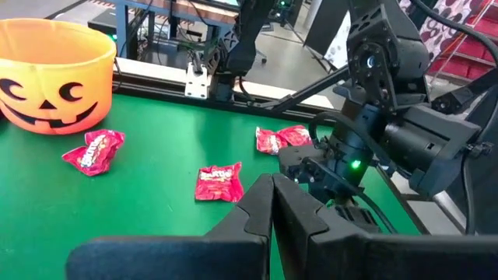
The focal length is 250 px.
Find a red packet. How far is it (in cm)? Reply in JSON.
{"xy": [219, 186], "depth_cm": 39.9}
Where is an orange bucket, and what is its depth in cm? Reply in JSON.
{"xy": [57, 54], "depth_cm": 44.4}
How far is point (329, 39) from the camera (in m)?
3.587
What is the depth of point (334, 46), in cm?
350.6
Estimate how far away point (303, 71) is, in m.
3.428
